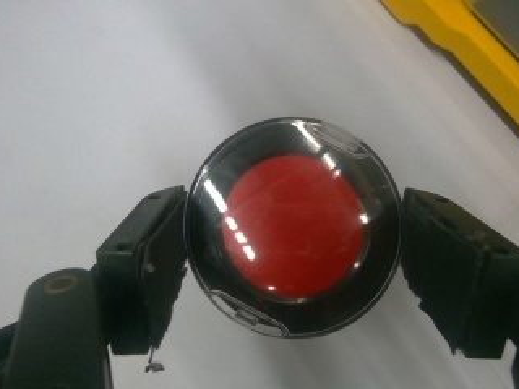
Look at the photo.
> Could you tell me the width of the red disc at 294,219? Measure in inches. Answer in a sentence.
The real width of the red disc at 294,219 is roughly 1.3 in.
